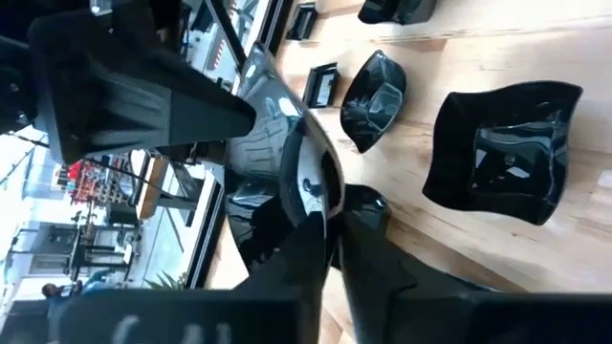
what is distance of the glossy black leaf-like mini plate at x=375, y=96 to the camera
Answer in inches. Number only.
14.9
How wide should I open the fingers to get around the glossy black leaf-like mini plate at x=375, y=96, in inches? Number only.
4.0
